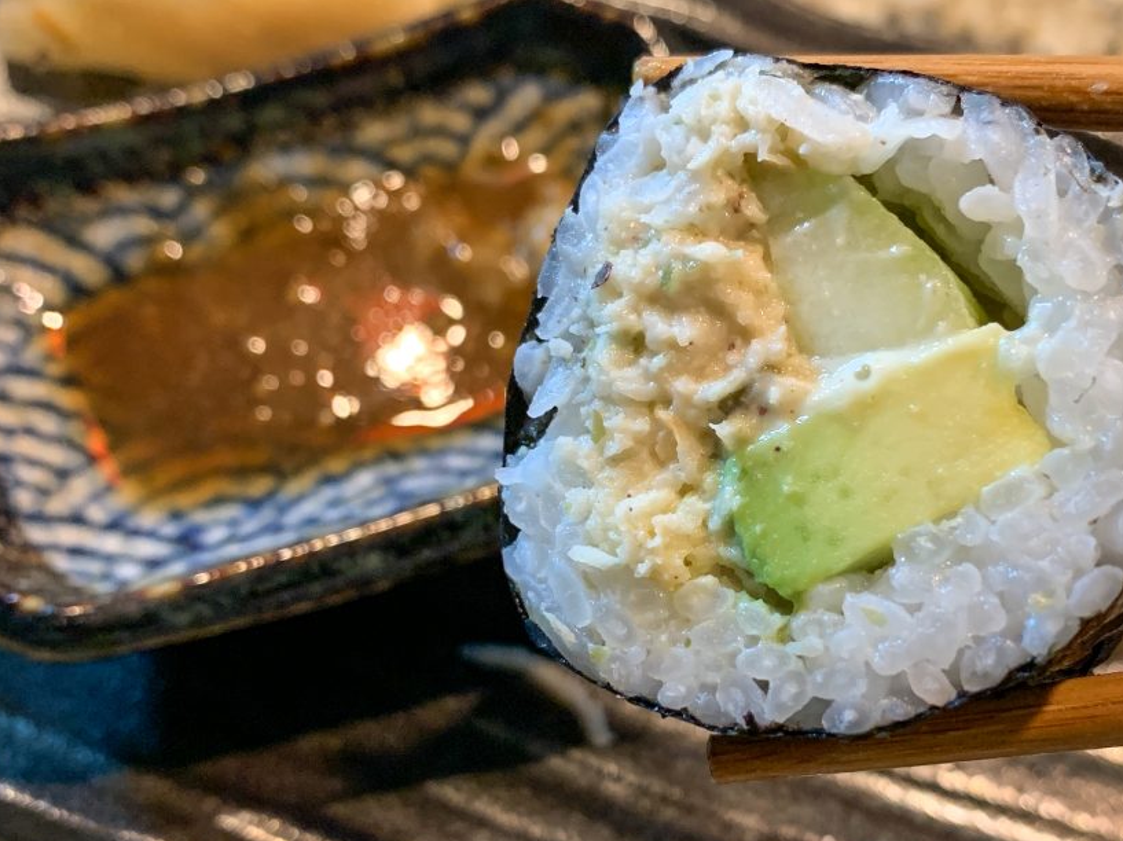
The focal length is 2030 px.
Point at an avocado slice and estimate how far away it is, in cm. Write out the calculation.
Pixel: (877, 461)
Edge pixels: (741, 544), (1009, 378)
Size in the image = √((1009 - 741)² + (544 - 378)²) = 315 px
Actual size ≈ 2.0 cm
Distance = focal length × actual size / size in the image = 2030 × 2.0 / 315 = 12.9 cm
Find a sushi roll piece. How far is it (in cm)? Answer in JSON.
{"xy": [843, 401], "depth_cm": 12.7}
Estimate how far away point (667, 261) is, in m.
0.131
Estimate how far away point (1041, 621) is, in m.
0.128
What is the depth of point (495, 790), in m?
0.183
